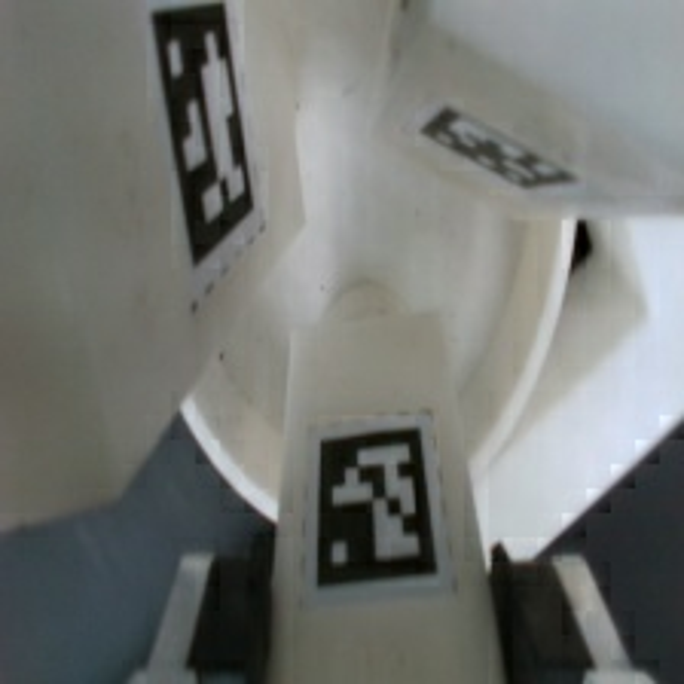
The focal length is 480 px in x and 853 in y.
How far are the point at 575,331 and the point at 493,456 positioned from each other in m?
0.031

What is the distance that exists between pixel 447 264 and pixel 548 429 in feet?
0.120

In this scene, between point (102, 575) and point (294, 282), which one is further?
point (102, 575)

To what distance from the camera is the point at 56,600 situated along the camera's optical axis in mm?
173

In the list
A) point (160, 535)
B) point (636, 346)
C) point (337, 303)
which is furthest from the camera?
point (160, 535)

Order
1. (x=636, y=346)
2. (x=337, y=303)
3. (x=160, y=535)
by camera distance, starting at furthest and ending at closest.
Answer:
(x=160, y=535)
(x=337, y=303)
(x=636, y=346)

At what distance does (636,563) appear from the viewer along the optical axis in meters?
0.165

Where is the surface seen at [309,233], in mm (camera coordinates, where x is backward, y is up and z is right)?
(-133, 16, -10)

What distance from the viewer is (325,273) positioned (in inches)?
5.36

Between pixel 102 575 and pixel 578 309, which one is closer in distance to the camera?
pixel 578 309

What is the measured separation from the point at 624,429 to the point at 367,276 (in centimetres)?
6.9

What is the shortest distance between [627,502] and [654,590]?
0.025 meters

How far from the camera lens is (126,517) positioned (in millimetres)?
165

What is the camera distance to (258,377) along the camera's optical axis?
13.9 cm

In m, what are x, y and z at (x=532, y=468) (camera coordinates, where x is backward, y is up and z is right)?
(-0.124, -0.019, 0.048)

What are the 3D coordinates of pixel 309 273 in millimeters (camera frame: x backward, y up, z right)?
(-136, 10, -10)

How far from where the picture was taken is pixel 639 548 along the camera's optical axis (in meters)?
0.164

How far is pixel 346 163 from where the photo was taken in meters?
0.129

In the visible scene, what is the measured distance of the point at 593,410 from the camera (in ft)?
0.394

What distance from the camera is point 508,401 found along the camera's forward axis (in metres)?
0.126

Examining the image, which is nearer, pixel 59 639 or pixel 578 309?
pixel 578 309

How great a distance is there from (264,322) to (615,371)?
0.091 m
